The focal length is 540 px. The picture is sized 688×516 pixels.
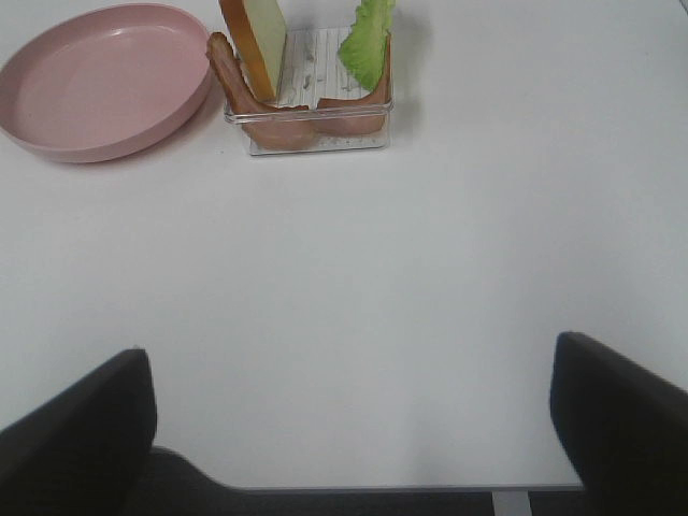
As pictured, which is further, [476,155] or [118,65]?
[118,65]

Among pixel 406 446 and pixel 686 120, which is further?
pixel 686 120

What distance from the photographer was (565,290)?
359 mm

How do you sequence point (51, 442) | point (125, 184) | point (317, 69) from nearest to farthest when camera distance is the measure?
point (51, 442) → point (125, 184) → point (317, 69)

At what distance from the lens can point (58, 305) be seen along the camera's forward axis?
15.44 inches

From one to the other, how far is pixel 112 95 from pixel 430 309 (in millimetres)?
365

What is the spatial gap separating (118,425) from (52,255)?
1.198ft

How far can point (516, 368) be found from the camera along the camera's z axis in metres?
0.334

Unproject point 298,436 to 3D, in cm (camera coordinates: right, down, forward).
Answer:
(-2.8, 11.9, 32.4)

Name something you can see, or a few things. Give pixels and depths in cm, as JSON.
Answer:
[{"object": "bacon", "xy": [281, 117], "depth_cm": 41.4}, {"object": "bread", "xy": [256, 41], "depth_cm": 41.7}, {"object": "lettuce", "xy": [366, 41], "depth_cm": 44.4}]

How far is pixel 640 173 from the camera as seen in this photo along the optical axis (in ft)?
1.329

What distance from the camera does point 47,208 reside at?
446mm

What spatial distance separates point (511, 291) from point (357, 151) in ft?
0.561

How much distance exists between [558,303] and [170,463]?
0.262 metres

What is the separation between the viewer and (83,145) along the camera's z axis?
0.475m

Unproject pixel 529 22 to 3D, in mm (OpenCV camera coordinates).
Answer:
(176, -206, 516)

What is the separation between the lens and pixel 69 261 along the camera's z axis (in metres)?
0.414

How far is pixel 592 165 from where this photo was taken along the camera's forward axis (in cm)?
41.5
